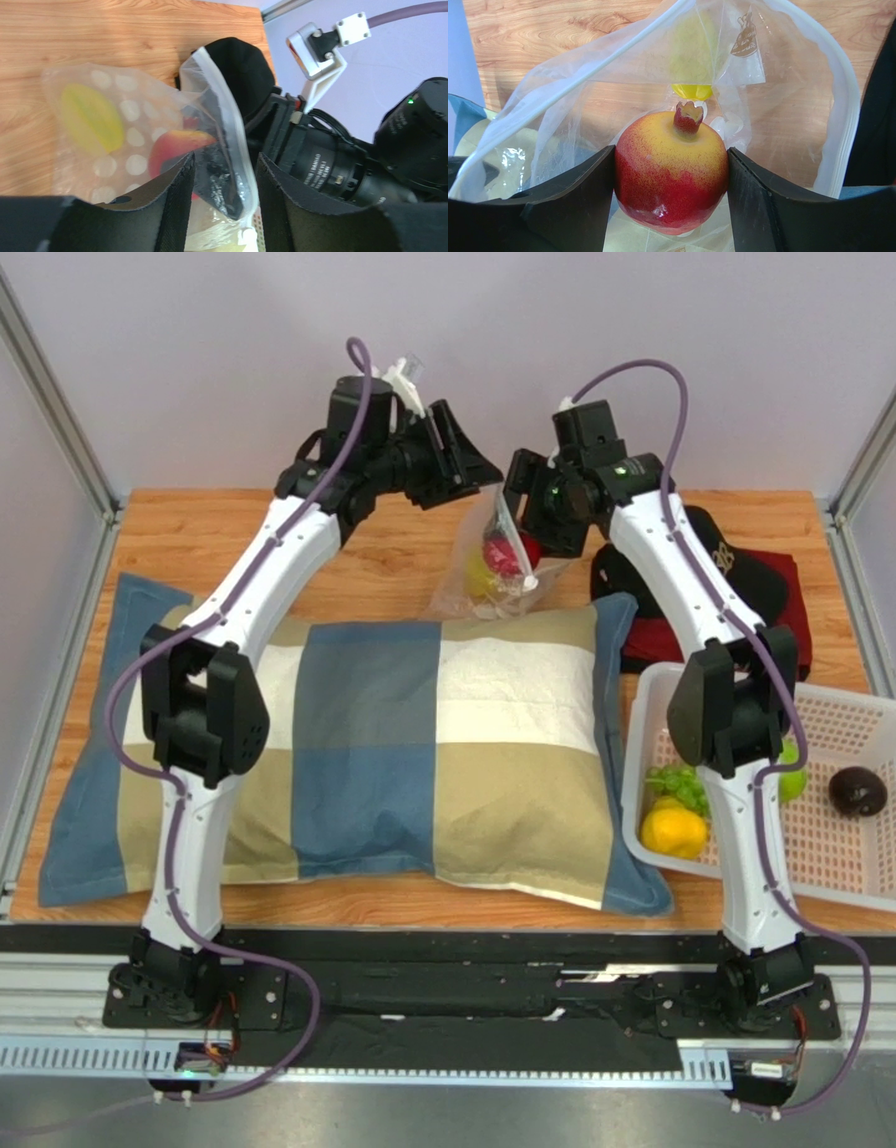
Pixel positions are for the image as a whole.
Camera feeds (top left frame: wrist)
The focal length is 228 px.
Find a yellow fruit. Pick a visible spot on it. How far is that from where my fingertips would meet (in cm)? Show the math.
Where the fingertips would meet: at (225, 157), depth ~ 14.9 cm
Yellow fruit: at (92, 118), depth ~ 31.1 cm
Ahead = object depth - fingertip depth = 31.1 - 14.9 = 16.2 cm
Right of the fingertips ~ -18.6 cm
Down from the fingertips ~ -3.3 cm
Straight-line distance = sqrt(ahead**2 + right**2 + down**2) = sqrt(16.2**2 + (-18.6)**2 + (-3.3)**2) = 24.9 cm
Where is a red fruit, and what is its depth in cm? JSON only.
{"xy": [173, 149], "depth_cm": 20.1}
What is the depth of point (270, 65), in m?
0.679
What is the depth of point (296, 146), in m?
0.170
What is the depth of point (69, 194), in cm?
28.7
